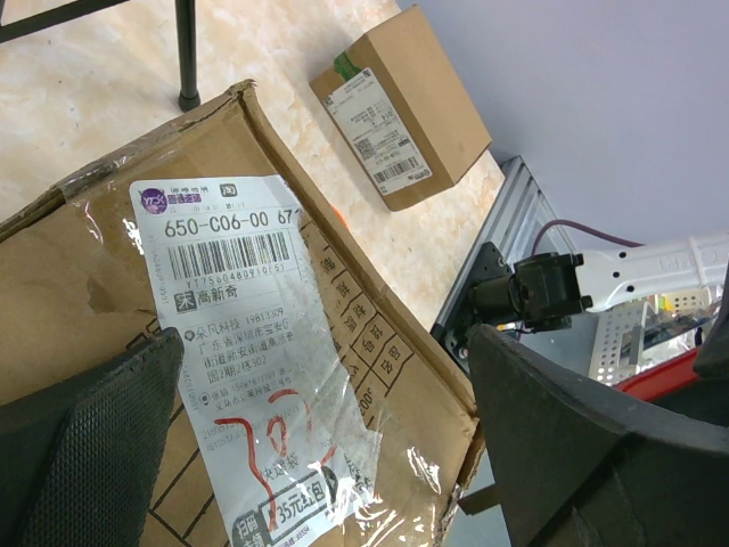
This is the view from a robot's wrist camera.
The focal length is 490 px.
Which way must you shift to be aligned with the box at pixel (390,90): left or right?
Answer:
right
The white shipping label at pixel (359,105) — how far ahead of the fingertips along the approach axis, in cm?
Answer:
39.6 cm
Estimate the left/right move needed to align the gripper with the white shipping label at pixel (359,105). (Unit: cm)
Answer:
right 3.5 cm
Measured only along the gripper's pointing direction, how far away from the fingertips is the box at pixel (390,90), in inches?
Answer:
15.0 in
